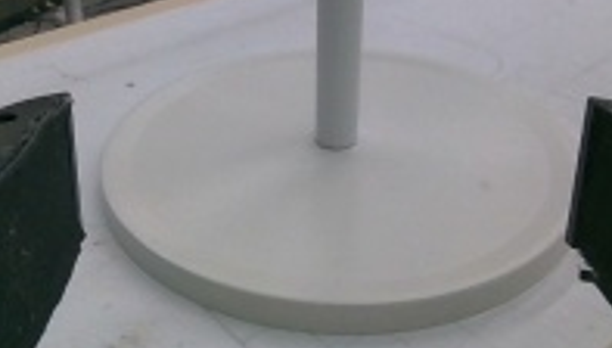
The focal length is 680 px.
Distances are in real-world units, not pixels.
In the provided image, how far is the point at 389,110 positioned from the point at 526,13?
197 millimetres

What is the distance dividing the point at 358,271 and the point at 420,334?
0.028 m

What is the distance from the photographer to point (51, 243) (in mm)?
88

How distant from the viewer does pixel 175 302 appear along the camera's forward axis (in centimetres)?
24.1

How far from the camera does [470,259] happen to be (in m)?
0.244

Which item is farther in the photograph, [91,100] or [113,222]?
[91,100]

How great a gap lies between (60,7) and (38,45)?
6.273 ft

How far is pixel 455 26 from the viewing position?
45.6 centimetres

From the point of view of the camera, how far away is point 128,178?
0.284 metres

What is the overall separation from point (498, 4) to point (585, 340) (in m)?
0.319

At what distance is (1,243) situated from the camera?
7.3 cm

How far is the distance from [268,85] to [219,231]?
0.124m

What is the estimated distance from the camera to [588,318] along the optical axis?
23.7cm

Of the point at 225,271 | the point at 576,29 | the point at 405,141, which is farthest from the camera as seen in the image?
the point at 576,29

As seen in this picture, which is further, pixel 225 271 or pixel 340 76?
pixel 340 76

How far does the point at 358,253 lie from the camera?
0.807ft

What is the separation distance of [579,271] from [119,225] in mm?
170

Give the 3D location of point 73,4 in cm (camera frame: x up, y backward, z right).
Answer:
(51.2, -196.2, -70.8)

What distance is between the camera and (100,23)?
0.466m

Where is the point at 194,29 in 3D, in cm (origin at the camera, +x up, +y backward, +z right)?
(10.0, -45.3, -7.7)

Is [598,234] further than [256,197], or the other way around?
[256,197]

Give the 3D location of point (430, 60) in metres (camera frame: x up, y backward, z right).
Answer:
(0.065, -0.383, 0.069)

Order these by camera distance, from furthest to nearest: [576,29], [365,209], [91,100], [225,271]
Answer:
1. [576,29]
2. [91,100]
3. [365,209]
4. [225,271]
